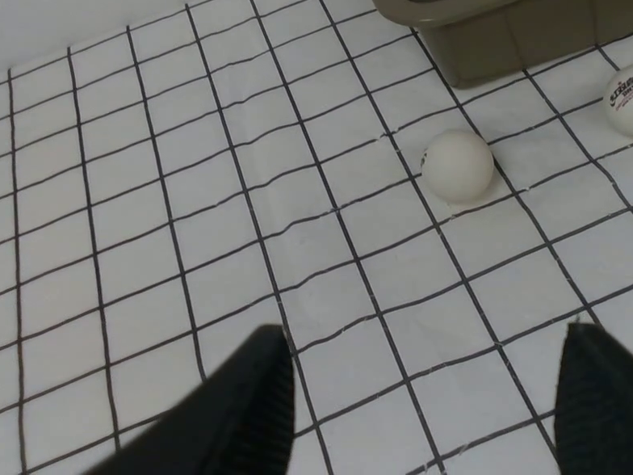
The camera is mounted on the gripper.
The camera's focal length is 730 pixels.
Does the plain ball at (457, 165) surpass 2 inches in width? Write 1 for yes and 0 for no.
0
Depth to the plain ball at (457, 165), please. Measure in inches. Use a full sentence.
Seen from the camera, the plain ball at (457, 165) lies at a depth of 15.1 inches.
